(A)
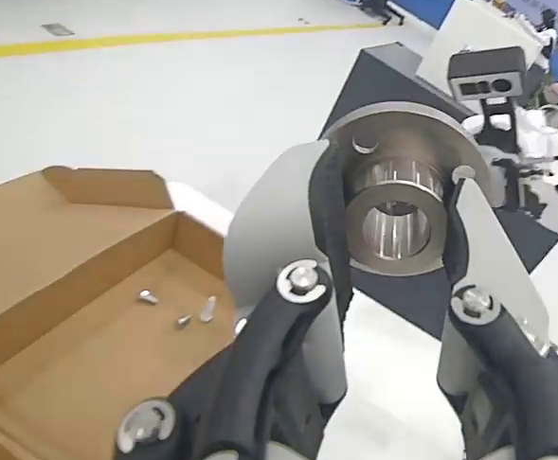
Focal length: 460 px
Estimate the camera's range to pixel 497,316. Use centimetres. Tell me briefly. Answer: Roughly 8.0 cm.
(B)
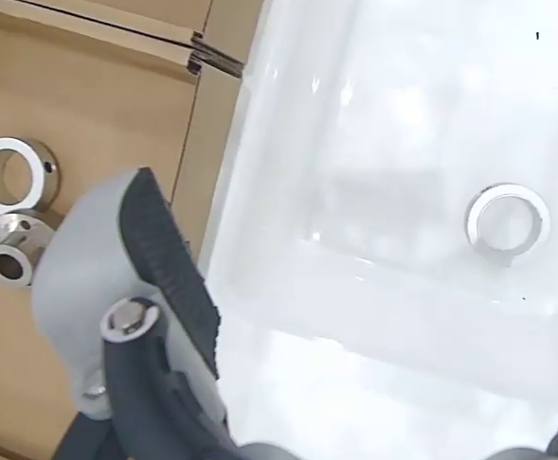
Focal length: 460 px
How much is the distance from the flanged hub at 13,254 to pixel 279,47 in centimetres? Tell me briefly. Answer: Close to 20.0 cm.
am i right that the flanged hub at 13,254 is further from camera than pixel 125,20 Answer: yes
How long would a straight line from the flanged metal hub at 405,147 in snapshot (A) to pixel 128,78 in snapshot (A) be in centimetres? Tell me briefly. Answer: Estimated: 272.7 cm.
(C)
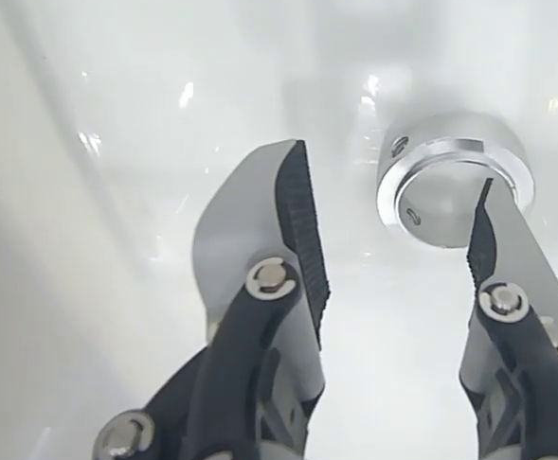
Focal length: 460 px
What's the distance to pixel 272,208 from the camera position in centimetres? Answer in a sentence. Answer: Its depth is about 10.4 cm.
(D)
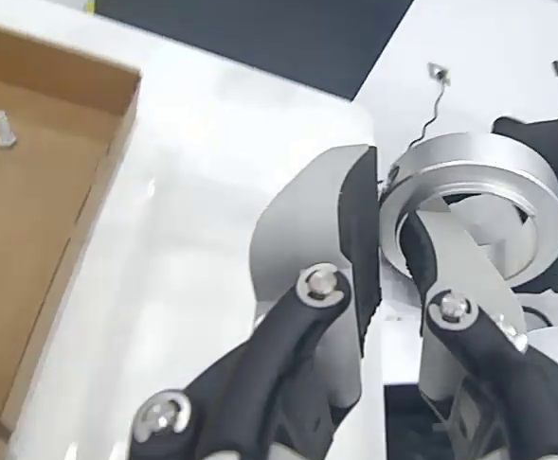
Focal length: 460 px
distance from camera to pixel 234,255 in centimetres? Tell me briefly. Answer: 47.7 cm, roughly.
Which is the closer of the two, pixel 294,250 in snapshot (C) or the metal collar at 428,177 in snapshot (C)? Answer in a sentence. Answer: Pixel 294,250 in snapshot (C) is nearer.
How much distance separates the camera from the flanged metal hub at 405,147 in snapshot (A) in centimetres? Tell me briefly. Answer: Close to 12.4 cm.
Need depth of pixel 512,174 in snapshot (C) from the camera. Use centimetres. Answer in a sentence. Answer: It's 12.0 cm away.
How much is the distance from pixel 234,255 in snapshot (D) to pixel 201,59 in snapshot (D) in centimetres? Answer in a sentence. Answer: I'd say 27.7 cm.
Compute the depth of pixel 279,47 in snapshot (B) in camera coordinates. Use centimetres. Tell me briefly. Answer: Approximately 27.4 cm.
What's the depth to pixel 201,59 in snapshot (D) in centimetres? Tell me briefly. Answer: Roughly 59.6 cm.
